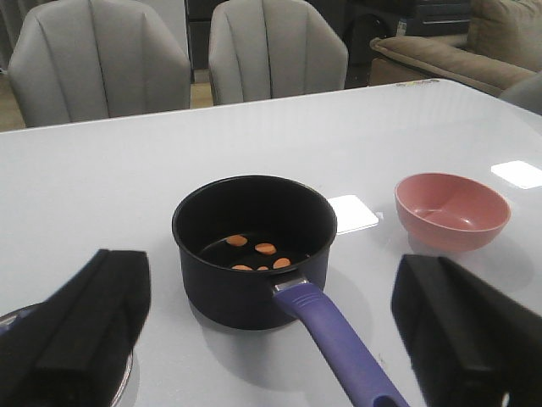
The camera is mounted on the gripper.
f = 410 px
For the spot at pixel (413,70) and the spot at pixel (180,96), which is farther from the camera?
spot at pixel (413,70)
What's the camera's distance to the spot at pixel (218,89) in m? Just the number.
1.26
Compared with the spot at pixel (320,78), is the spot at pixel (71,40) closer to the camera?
Yes.
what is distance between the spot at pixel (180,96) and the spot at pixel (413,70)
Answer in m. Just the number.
0.99
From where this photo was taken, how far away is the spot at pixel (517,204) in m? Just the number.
0.62
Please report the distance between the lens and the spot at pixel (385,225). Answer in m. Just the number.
0.56
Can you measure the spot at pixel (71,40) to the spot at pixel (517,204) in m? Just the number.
1.15
